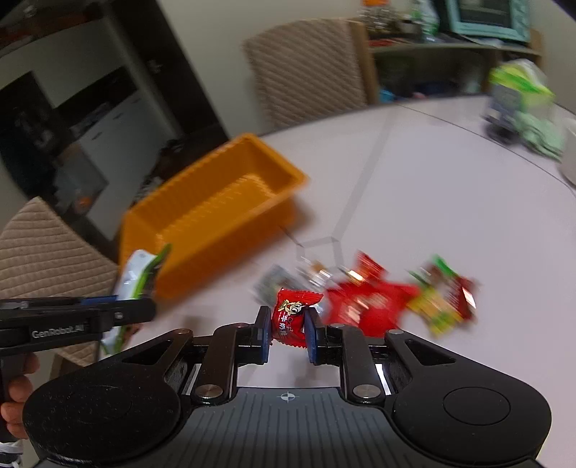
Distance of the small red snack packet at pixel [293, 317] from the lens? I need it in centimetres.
13.6 cm.
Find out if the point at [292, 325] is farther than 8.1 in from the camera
No.
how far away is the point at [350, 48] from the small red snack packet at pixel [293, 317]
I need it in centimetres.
110.9 cm.
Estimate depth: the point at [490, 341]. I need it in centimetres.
19.0 cm.
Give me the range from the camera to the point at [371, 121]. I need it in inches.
18.8 in.
